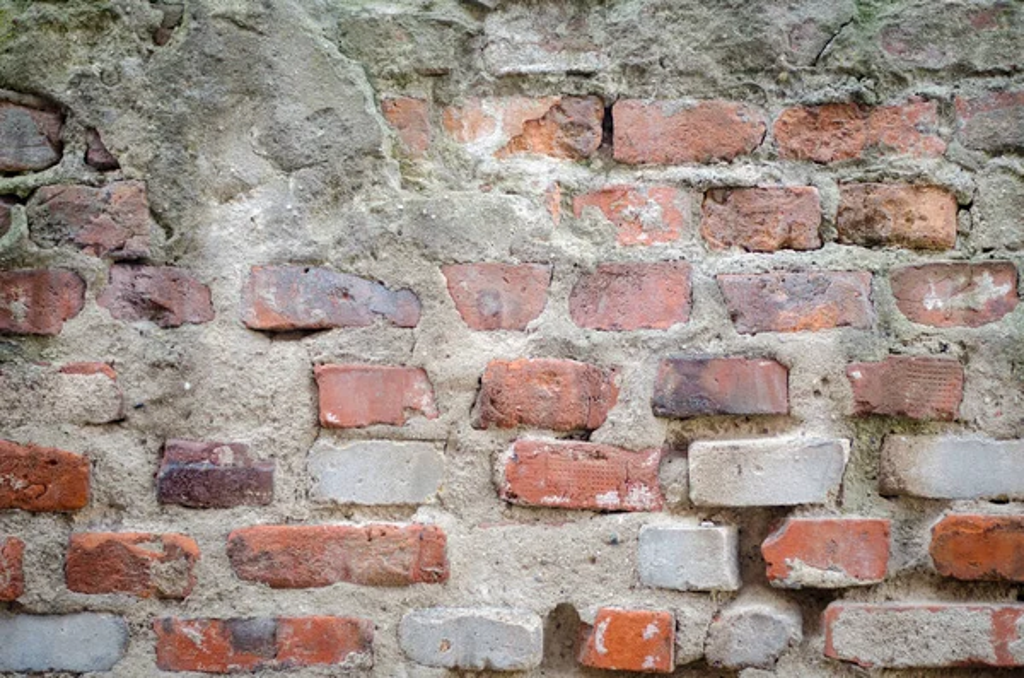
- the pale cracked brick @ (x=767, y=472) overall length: 17 centimetres
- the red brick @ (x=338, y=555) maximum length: 24 centimetres
